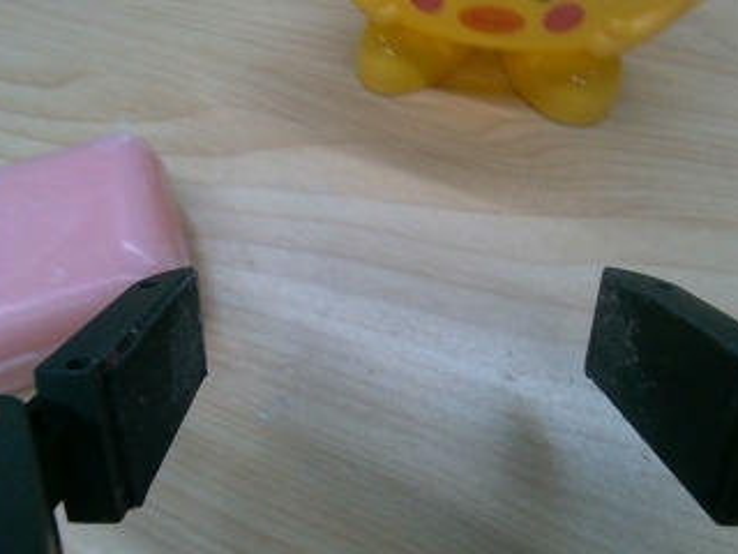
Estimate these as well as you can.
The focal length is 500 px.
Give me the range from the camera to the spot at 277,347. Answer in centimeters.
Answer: 12.7 cm
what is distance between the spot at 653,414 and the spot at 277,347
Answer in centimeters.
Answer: 8.3 cm
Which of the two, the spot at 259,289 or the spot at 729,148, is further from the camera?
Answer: The spot at 729,148
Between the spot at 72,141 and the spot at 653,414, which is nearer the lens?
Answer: The spot at 653,414
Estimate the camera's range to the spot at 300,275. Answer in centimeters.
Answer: 13.7 cm
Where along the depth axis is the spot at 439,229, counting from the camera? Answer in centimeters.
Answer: 14.4 cm
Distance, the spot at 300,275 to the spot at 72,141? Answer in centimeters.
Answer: 9.7 cm
